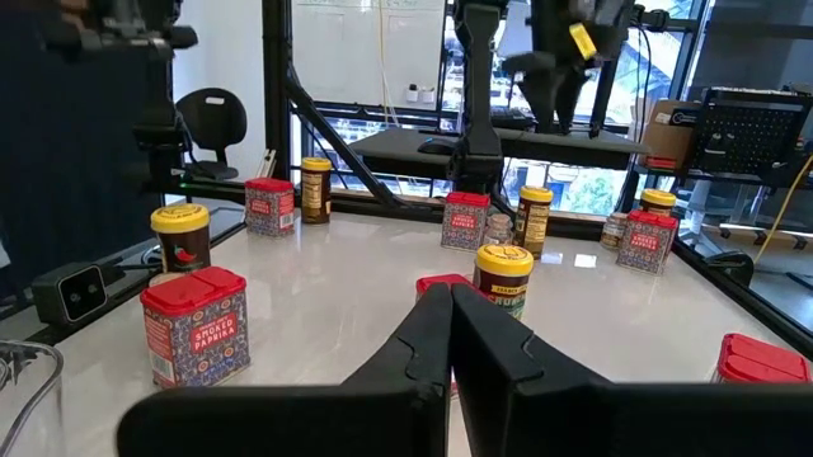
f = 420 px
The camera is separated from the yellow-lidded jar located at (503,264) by 0.34 m.
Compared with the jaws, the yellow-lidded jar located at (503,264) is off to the right.
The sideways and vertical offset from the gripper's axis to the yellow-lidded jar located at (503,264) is 0.06 m right and 0.09 m down.
